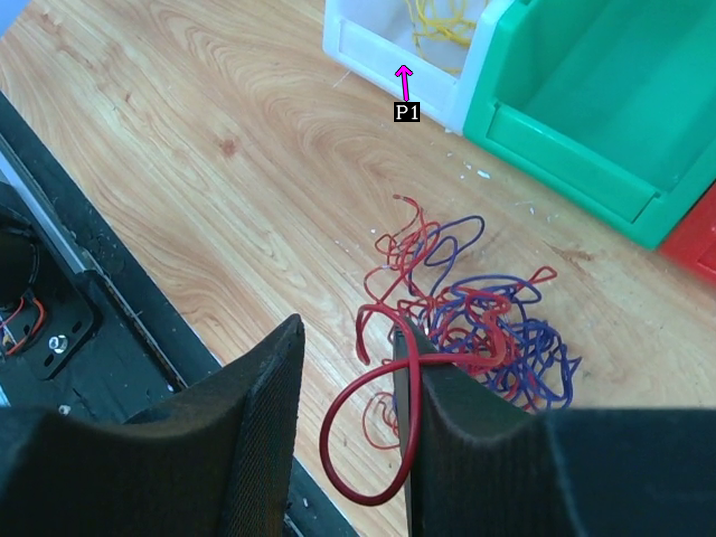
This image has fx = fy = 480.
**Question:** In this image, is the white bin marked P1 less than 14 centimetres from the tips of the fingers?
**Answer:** no

